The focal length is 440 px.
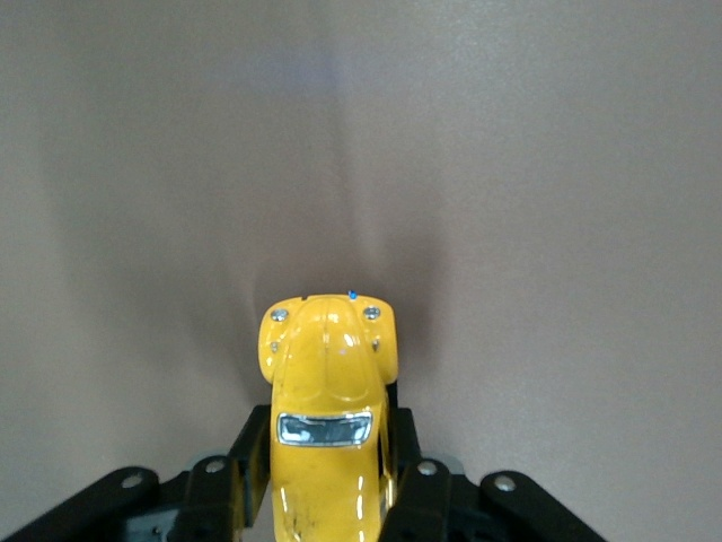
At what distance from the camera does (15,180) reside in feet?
0.513

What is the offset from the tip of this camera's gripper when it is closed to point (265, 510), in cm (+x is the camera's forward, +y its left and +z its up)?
(0.7, 2.8, -3.4)

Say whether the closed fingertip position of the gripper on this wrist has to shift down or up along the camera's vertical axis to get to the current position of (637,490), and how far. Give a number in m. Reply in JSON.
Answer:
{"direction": "down", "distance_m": 0.022}

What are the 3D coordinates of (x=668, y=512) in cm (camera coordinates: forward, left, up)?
(16.3, -11.4, -9.0)

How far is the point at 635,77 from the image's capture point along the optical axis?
14.0 centimetres

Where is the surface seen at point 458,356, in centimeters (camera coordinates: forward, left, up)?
(15.8, -3.4, -3.0)

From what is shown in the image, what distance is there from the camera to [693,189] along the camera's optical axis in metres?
0.145

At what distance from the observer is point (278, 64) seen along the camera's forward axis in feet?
0.478

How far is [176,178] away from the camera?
0.503ft

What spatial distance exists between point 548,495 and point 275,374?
83 millimetres

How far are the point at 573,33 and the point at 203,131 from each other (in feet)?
0.416

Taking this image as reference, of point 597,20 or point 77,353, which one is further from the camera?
point 77,353

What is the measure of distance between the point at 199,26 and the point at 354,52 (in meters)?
0.053

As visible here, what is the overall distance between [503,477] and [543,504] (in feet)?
0.036

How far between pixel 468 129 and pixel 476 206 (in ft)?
0.084

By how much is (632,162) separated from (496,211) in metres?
0.047

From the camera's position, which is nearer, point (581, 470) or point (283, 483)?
point (283, 483)

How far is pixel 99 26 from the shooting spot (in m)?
0.147

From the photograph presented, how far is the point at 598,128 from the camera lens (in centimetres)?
14.3

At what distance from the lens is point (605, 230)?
14.8 centimetres

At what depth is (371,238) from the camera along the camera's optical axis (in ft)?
0.501

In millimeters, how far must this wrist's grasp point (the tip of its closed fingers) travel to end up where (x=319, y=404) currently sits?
37

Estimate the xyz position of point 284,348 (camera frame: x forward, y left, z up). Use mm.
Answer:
(137, 25, -24)

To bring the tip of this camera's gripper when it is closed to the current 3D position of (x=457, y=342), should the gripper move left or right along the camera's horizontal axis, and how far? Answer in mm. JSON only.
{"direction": "right", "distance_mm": 44}
